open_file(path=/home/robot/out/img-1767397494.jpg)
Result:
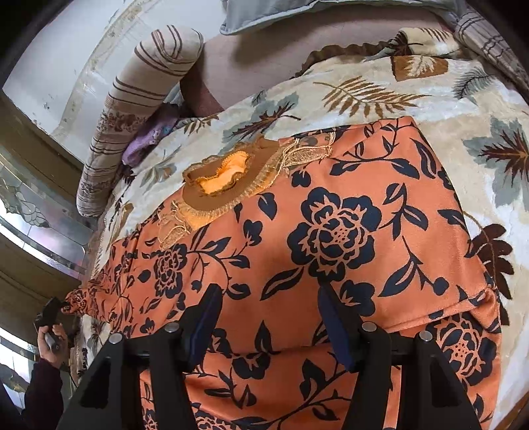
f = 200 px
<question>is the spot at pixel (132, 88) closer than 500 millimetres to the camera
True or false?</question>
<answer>True</answer>
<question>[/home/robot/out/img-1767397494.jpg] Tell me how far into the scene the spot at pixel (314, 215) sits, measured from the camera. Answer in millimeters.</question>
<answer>160 millimetres</answer>
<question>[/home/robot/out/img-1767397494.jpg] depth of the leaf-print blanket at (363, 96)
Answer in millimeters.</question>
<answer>218 millimetres</answer>
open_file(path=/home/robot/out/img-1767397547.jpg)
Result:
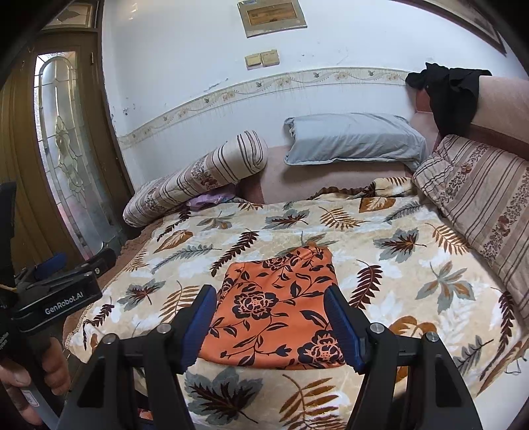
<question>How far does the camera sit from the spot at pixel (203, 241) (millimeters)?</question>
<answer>676 millimetres</answer>
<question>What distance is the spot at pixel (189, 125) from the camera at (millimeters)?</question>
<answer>1005 millimetres</answer>
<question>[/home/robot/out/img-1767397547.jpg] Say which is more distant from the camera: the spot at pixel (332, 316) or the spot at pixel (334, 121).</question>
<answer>The spot at pixel (334, 121)</answer>
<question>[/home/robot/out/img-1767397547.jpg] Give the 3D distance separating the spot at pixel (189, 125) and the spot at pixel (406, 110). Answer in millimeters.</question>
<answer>1247 millimetres</answer>
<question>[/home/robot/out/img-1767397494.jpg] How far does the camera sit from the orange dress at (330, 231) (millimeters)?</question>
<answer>150 millimetres</answer>
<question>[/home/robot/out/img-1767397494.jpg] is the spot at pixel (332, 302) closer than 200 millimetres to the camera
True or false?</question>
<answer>True</answer>
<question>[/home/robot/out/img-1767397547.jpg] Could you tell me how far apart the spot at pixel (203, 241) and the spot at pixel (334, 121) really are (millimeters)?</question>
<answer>721 millimetres</answer>
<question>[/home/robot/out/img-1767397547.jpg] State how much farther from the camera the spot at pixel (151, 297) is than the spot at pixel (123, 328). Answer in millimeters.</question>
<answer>86 millimetres</answer>
